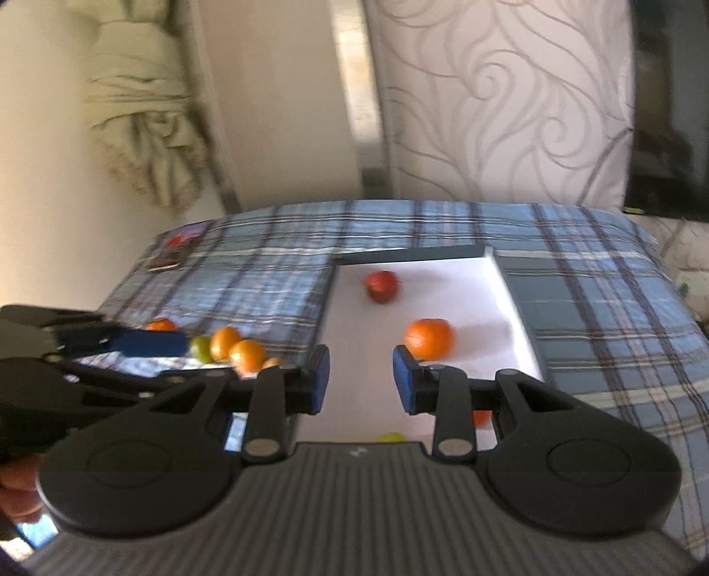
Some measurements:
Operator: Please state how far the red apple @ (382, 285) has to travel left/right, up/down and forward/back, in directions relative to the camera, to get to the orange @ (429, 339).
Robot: Right: 3.2 cm, down: 4.0 cm, back: 7.7 cm
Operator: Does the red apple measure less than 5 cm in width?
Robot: Yes
